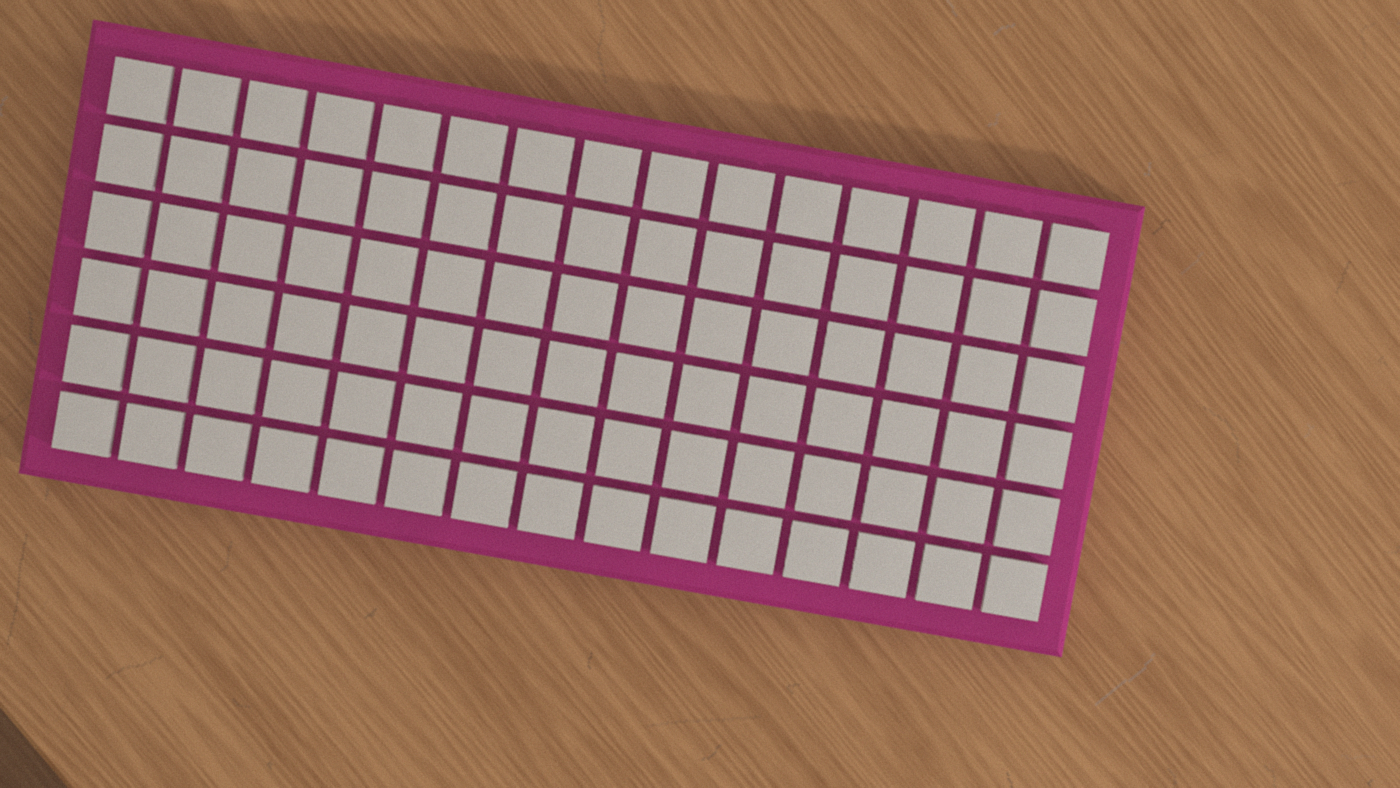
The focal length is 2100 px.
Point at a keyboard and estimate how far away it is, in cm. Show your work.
Location: (579, 338)
Edges: (56, 246), (1103, 431)
Span in pixels = √((1103 − 56)² + (431 − 246)²) = 1063 px
True span ≈ 30.0 cm
Depth = focal length × true span ÷ span in pixels = 2100 × 30.0 ÷ 1063 = 59.3 cm
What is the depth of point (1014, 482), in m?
0.59
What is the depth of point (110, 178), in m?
0.59
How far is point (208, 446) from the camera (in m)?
0.59
